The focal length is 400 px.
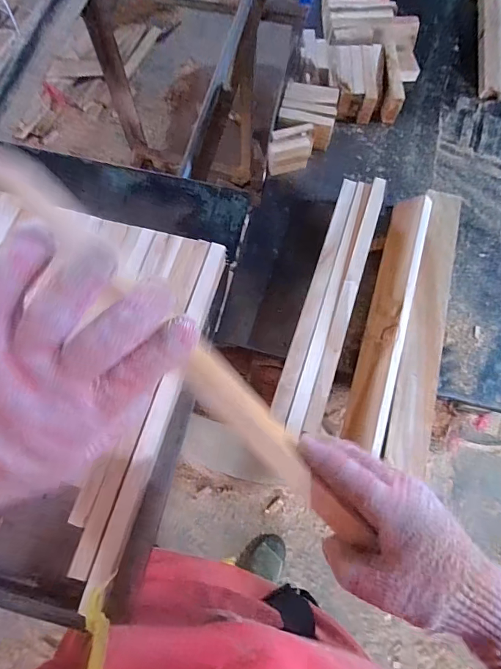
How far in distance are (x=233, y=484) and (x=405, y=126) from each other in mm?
1063

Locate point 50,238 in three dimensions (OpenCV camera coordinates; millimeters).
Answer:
(-104, -50, 209)

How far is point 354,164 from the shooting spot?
64.8 centimetres

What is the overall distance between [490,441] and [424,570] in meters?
1.35

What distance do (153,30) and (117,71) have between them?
0.94 m

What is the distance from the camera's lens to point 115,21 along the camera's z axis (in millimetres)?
1780

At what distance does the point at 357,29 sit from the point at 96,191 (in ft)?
1.72

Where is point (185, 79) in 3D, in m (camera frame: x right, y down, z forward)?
(-0.301, -1.176, 1.858)

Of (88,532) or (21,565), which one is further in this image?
(21,565)

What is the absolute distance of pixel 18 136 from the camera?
159.8 centimetres

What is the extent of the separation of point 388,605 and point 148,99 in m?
2.10

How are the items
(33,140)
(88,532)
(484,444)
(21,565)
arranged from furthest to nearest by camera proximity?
(33,140) → (484,444) → (21,565) → (88,532)

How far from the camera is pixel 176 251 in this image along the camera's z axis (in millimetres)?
535

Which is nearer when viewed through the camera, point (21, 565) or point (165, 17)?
point (21, 565)

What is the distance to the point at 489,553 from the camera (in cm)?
128.5

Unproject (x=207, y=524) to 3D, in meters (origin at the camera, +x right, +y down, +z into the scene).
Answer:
(-0.134, 0.593, 1.253)

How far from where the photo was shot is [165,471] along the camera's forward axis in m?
0.50

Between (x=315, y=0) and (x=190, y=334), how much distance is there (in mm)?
840

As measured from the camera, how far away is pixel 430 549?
0.844 ft

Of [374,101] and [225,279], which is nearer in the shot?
[225,279]

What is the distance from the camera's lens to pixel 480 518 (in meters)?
1.32

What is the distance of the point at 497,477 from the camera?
1362mm

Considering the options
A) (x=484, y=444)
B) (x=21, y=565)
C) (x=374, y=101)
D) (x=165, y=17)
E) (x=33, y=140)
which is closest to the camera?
(x=21, y=565)
